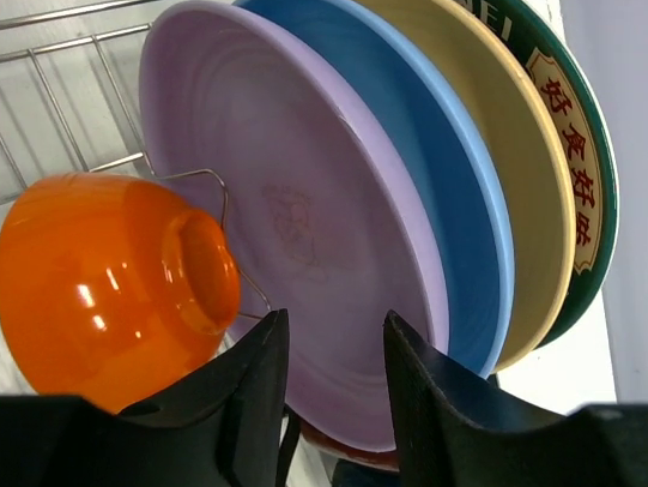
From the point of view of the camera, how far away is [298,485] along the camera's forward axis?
1.182 feet

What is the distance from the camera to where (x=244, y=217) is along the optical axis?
222mm

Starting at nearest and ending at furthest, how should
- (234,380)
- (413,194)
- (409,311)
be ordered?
(234,380)
(413,194)
(409,311)

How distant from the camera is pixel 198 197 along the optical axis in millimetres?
233

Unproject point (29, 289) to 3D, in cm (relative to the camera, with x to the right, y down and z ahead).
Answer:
(-10.4, 1.6, 16.8)

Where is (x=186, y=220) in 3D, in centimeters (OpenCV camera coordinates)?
(-5.9, -1.0, 20.2)

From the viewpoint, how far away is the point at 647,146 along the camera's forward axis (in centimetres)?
45.2

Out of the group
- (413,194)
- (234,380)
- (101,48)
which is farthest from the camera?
(101,48)

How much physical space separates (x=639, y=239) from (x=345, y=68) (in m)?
0.481

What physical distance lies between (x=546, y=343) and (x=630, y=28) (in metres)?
0.381

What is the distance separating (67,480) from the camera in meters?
0.036

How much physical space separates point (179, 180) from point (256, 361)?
16.4 cm

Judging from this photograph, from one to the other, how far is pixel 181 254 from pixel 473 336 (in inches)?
4.58

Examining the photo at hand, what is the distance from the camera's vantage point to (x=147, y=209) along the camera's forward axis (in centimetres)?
19.6

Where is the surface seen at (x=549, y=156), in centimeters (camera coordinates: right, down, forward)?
(7.4, -2.9, 15.2)

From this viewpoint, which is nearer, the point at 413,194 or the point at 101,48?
the point at 413,194

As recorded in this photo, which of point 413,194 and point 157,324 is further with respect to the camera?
point 157,324

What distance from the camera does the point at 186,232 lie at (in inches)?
7.94

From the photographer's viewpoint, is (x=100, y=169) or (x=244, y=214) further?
(x=100, y=169)

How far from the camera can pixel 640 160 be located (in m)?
0.462

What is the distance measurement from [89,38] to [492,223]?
0.239 m

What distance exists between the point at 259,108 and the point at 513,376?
407 millimetres

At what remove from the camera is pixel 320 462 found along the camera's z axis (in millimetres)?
367
